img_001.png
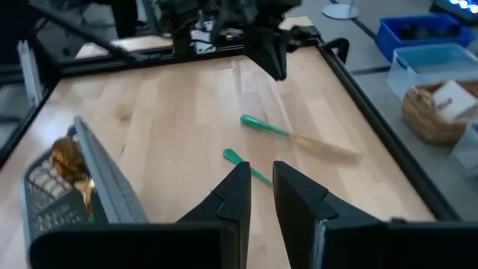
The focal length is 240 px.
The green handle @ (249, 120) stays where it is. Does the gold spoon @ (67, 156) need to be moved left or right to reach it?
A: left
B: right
B
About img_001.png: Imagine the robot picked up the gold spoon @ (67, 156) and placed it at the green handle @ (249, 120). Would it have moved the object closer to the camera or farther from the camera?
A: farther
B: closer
A
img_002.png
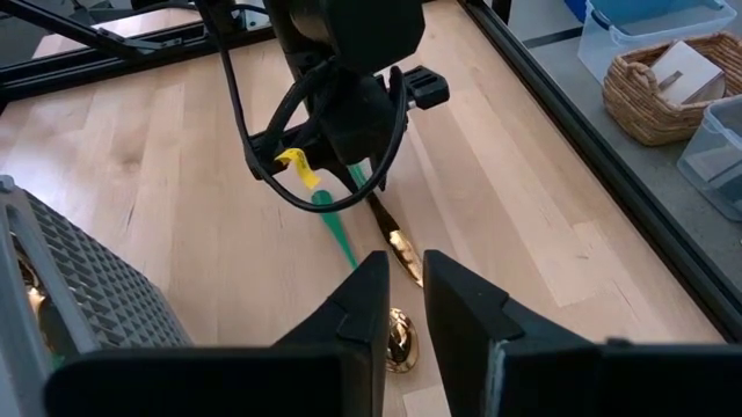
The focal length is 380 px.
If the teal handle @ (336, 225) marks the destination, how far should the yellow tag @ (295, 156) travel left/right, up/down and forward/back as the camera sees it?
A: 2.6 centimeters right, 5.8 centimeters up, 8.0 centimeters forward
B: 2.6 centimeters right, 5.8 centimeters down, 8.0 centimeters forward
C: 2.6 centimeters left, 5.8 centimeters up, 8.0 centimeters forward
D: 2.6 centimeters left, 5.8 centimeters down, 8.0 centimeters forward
B
